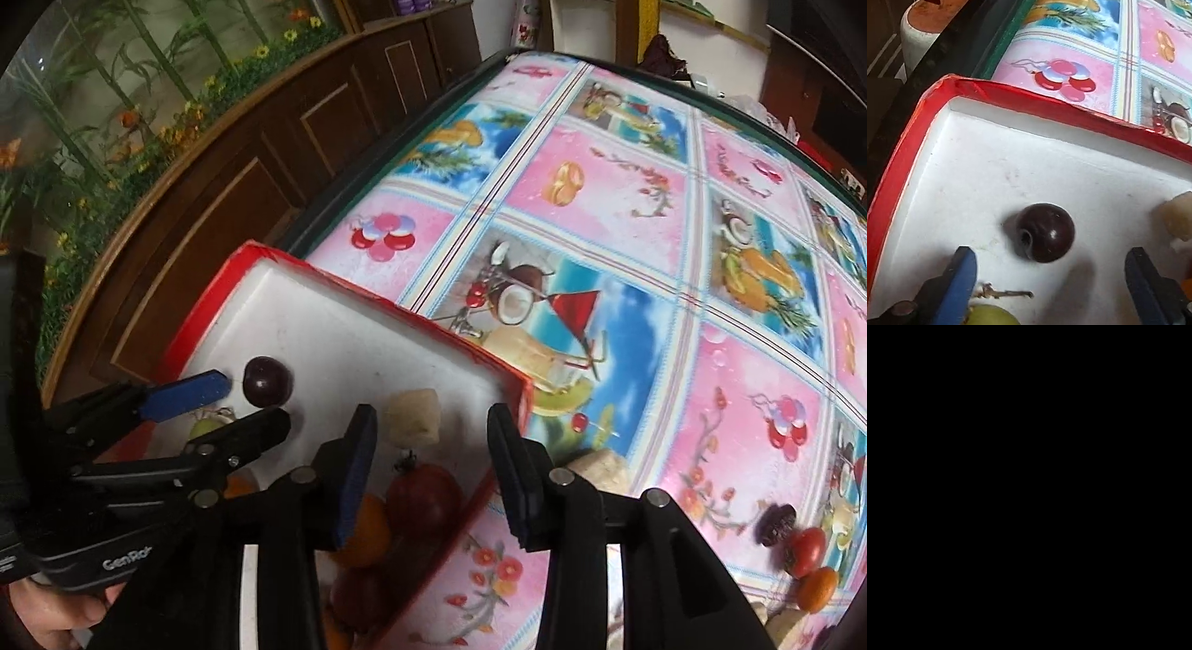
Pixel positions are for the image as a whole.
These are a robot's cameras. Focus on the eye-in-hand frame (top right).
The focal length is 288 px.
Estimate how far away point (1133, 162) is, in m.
0.174
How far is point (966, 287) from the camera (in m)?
0.097
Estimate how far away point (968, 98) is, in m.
0.152
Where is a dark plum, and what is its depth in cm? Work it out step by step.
Pixel: (1046, 232)
Endpoints: (1042, 203), (1049, 262)
Apparent size = sqrt((1049 - 1042)**2 + (262 - 203)**2) = 59 px
Physical size ~ 2.7 cm
Distance from the camera = focal length * physical size / apparent size = 288 * 2.7 / 59 = 13.2 cm
